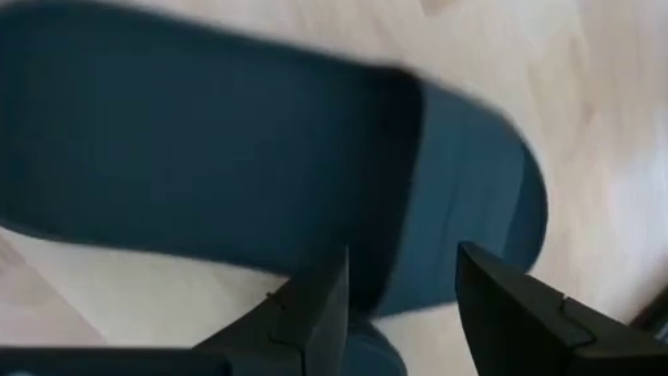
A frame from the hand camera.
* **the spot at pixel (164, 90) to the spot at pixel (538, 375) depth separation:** 0.091 m.
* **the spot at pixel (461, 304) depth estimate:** 0.096 m.
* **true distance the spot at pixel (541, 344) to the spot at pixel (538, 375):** 0.005 m.
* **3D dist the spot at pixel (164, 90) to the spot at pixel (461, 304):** 0.124 m.
